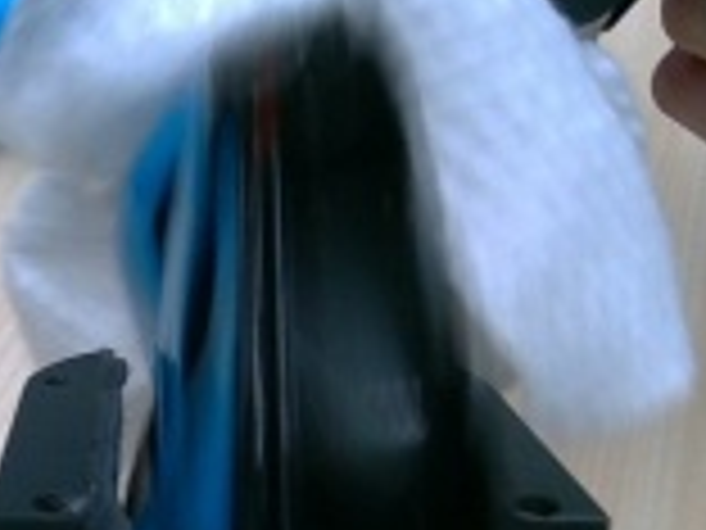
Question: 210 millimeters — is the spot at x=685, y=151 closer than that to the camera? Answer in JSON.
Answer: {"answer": false}

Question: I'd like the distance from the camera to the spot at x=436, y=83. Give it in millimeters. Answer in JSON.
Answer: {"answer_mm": 95}

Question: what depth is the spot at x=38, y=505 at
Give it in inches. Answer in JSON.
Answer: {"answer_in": 2.8}

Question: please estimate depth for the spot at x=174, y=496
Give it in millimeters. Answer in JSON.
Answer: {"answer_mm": 74}

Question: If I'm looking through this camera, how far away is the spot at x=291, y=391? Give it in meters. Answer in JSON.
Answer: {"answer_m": 0.073}

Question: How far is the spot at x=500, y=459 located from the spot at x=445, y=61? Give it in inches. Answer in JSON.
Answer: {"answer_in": 1.4}

